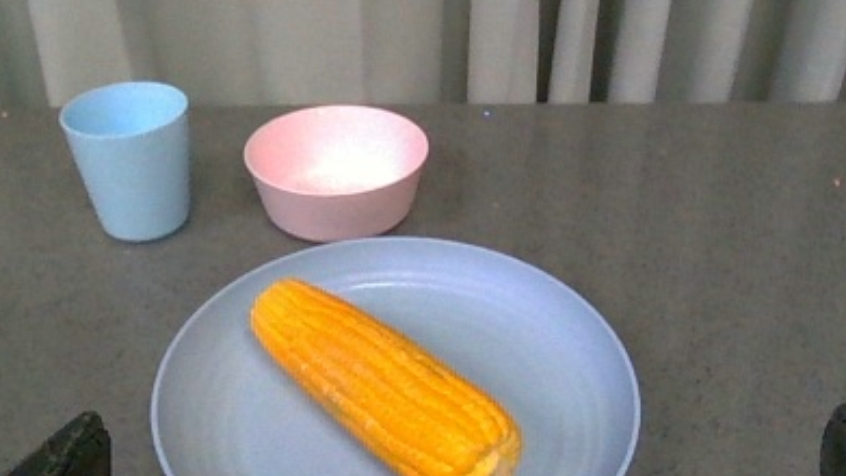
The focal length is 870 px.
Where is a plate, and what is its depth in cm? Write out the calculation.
Pixel: (254, 457)
Edges: (152, 416), (639, 416)
Apparent size = 639 − 152 = 487 px
Physical size ≈ 21.4 cm
Depth = focal length × physical size / apparent size = 870 × 21.4 / 487 = 38.2 cm
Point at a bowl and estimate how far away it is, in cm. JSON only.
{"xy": [336, 169], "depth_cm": 60.6}
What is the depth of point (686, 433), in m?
0.406
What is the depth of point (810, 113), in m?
0.697
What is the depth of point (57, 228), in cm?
55.9
